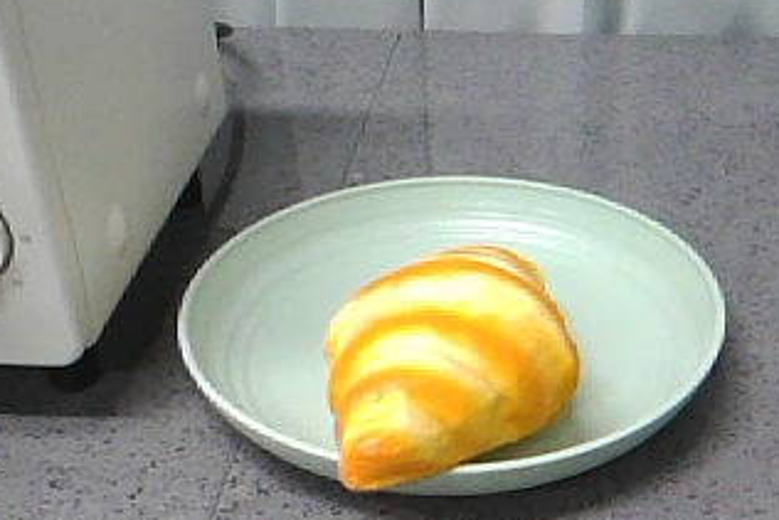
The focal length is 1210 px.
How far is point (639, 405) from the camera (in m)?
0.417
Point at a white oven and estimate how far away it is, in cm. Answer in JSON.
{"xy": [13, 55], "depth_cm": 34.7}
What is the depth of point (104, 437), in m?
0.423
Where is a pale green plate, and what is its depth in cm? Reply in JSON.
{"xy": [639, 289], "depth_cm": 47.4}
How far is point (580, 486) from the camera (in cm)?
39.9
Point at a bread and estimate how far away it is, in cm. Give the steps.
Pixel: (447, 365)
Edges: (328, 405), (563, 317)
Span in pixels = √((563 - 328)² + (405 - 317)²) = 251 px
True span ≈ 7.9 cm
Depth = focal length × true span / span in pixels = 1210 × 7.9 / 251 = 38.1 cm
